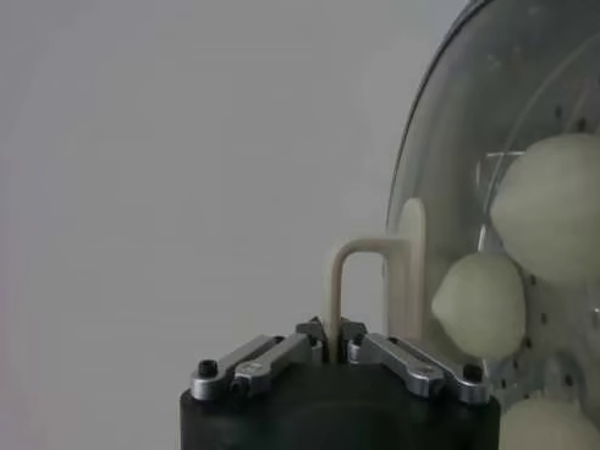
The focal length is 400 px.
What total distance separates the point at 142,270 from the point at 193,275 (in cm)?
6.4

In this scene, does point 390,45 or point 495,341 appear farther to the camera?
point 390,45

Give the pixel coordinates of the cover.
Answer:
[458, 147]

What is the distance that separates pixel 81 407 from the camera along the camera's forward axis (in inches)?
20.04

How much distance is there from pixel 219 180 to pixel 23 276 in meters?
0.271

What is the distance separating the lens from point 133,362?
507 mm

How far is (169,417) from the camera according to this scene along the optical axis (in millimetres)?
508

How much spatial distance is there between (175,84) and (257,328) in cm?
31.5

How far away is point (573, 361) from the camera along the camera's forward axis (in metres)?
0.217

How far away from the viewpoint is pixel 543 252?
180mm

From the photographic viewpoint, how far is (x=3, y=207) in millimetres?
502

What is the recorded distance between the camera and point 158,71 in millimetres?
493

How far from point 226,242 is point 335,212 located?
140 millimetres

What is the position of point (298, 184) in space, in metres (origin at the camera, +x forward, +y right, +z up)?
(0.499, -0.001, 0.051)

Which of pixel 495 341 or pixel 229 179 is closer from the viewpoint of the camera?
pixel 495 341

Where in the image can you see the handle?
[413, 269]

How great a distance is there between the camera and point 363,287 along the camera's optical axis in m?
0.505

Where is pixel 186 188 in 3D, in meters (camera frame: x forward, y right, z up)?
(0.501, -0.140, 0.044)
